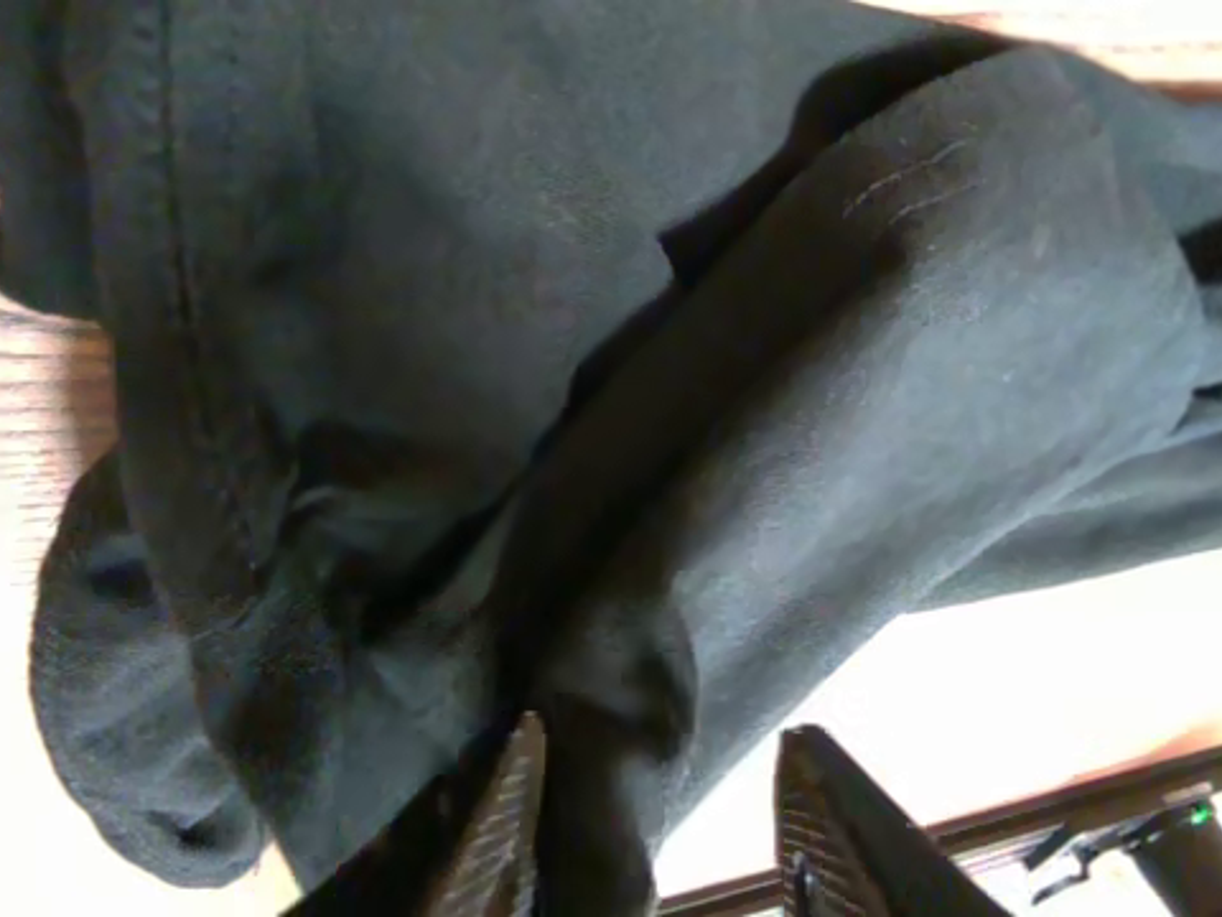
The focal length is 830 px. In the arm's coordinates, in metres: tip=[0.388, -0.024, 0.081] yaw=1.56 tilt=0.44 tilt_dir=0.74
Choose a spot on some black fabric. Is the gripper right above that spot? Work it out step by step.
Black fabric: pixel (709, 329)
Where the gripper would land: (546, 413)
Gap right in the picture ≈ 0.027 m
Gap up in the picture ≈ 0.013 m
Picture right, in the arm's axes = (cos(yaw), sin(yaw)) = (cos(1.56), sin(1.56)) = (0.011, 1.000)
Picture up, in the arm's axes = (-sin(yaw), cos(yaw)) = (-1.000, 0.011)
Move = gap right × picture right + gap up × picture up = 0.027 × (0.011, 1.000) + 0.013 × (-1.000, 0.011) = (-0.013, 0.027) m
Goal = tip + move = (0.388, -0.024) + (-0.013, 0.027) = (0.375, 0.003) m
Distance to move = √((-0.013)² + 0.027²) = 0.030 m
Lined up (within 0.02 m)? 0.030 ≥ 0.02, so no
